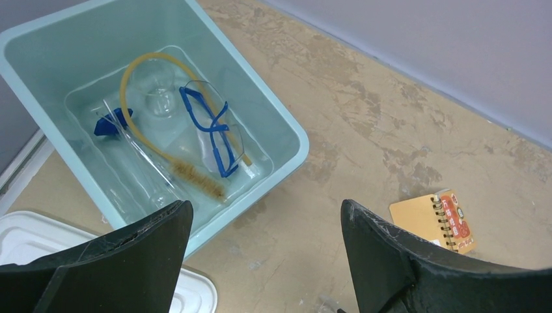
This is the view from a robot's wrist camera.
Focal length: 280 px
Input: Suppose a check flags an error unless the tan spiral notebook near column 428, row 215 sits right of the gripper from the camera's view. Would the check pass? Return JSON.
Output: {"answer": "yes"}
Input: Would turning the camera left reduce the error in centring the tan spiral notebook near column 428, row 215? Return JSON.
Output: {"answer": "no"}
